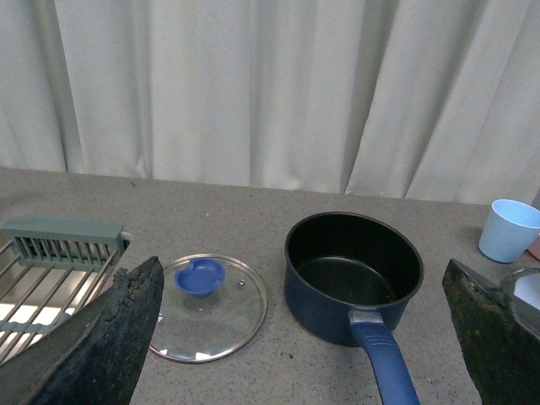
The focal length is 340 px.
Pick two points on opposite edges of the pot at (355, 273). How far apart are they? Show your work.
Real span ≈ 13.5 cm
Opposite edges: (289, 307), (404, 309)
Span in the image = √((404 − 289)² + (309 − 307)²) = 115 px
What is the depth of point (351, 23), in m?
0.519
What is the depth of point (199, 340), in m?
0.397
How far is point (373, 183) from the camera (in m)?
0.686
